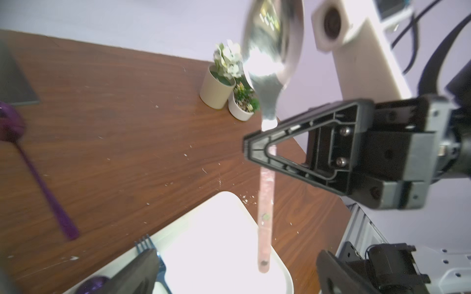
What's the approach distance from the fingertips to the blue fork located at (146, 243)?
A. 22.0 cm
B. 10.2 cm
B
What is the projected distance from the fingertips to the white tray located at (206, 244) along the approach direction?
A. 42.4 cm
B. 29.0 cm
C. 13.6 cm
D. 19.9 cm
C
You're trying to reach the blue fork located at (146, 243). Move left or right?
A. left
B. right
A
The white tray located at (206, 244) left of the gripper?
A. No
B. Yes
B
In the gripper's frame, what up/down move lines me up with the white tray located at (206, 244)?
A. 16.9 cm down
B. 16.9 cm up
A
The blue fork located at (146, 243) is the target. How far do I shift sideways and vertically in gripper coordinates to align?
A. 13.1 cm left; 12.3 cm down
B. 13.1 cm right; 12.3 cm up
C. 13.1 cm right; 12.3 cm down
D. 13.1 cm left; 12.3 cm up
A
